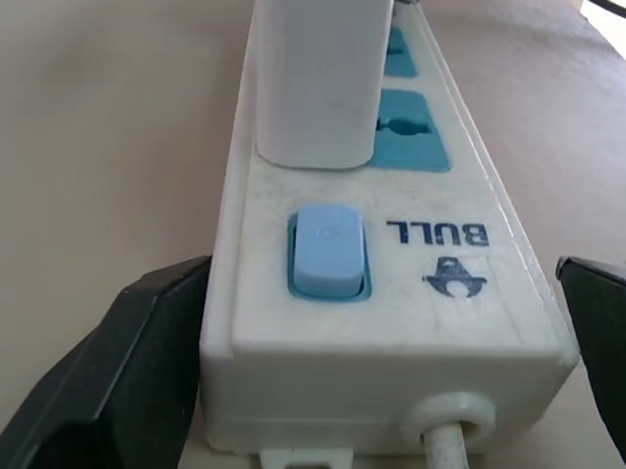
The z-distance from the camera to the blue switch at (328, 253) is 8.4 centimetres.
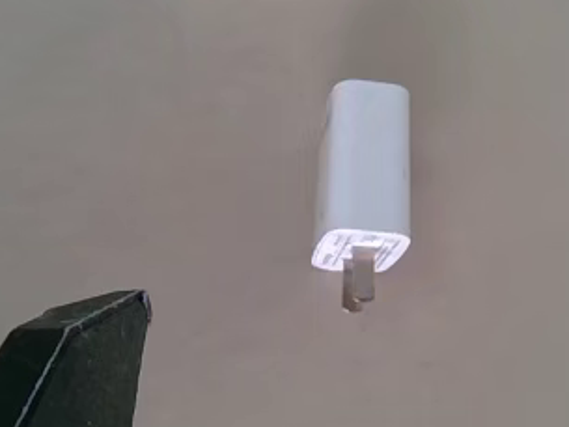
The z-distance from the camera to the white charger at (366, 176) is 21.2 centimetres.
